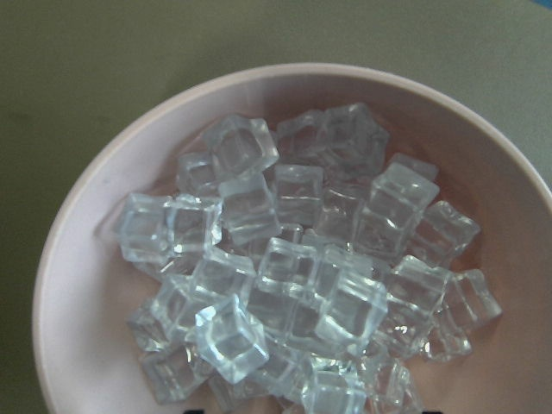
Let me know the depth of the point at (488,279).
18.7 cm
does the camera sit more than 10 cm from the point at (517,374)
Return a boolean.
true
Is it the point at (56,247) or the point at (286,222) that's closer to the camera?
the point at (56,247)
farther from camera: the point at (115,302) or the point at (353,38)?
the point at (353,38)
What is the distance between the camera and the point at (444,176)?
18.0 cm
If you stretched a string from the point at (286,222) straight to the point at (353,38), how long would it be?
11.6 cm
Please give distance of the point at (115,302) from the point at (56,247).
5.8 cm
